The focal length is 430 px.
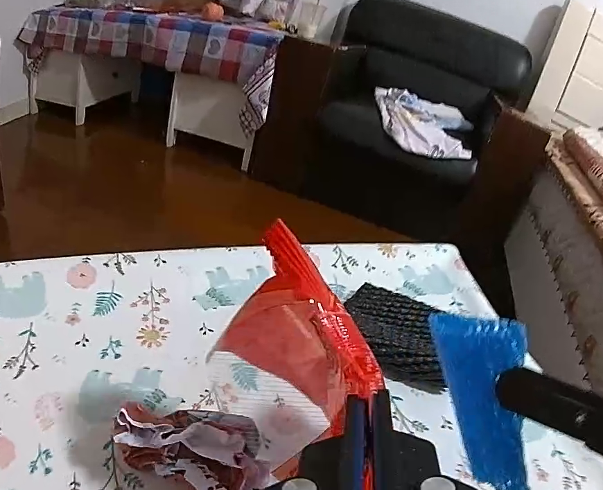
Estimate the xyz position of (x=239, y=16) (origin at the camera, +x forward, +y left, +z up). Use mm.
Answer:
(1642, 295, 980)

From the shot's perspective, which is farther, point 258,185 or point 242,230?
point 258,185

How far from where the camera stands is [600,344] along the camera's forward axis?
1.963ft

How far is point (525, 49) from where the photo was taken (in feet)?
5.084

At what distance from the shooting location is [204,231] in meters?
1.245

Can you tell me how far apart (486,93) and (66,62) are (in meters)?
1.814

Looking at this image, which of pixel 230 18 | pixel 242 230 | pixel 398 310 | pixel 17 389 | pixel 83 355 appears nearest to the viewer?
pixel 17 389

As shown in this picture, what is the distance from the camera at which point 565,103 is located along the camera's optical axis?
1.528 m

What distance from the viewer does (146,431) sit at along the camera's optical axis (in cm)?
18.7

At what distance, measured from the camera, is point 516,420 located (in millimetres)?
152

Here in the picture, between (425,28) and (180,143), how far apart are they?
3.676 ft

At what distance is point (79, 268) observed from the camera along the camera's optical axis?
0.949 ft

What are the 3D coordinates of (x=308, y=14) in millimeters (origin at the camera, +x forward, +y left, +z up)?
(1284, 2, 774)

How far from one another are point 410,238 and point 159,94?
1477mm

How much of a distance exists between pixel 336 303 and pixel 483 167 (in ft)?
4.113

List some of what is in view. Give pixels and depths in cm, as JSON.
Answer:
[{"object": "counter", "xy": [19, 463], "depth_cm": 17.2}, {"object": "red wrapper", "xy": [310, 352], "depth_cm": 13.2}, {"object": "black mat", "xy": [400, 338], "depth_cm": 30.1}, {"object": "armchair", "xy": [421, 116], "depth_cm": 136.4}, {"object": "table", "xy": [19, 324], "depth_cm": 24.3}]

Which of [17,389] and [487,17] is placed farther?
[487,17]

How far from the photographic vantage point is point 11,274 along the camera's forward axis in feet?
0.876
